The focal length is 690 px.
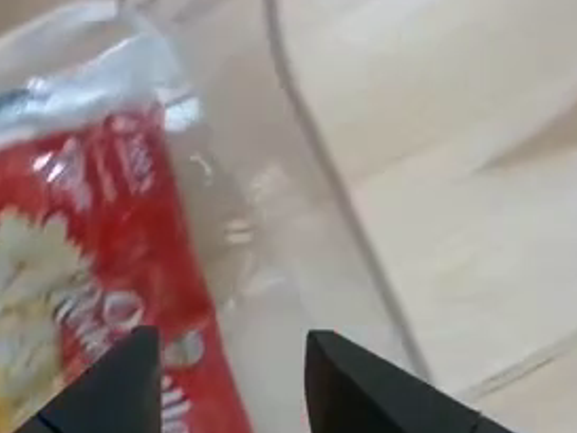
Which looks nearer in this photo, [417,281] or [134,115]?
[134,115]

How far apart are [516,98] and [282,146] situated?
89mm

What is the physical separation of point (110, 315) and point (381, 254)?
0.10 meters

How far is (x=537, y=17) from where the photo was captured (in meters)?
0.27

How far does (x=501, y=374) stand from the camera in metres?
0.29

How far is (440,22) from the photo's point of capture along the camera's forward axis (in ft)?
0.84

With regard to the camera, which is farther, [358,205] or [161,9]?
[358,205]

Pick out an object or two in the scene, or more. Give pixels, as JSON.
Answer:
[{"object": "red popcorn packet", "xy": [26, 309]}, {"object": "clear plastic container", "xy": [303, 127]}]

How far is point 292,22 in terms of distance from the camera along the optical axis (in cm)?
24.2

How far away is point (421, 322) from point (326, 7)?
4.89 inches

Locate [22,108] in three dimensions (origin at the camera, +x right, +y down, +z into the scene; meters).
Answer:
(-0.089, -0.036, 0.218)

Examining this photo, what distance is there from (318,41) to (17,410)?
166 mm

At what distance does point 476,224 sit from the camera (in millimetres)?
277

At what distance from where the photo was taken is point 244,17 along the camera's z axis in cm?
23.7

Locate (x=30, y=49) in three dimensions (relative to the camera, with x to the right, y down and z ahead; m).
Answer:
(-0.086, -0.056, 0.219)

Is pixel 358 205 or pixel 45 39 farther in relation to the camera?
pixel 358 205

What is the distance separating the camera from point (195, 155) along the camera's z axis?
0.794ft

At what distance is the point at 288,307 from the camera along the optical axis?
0.26 meters
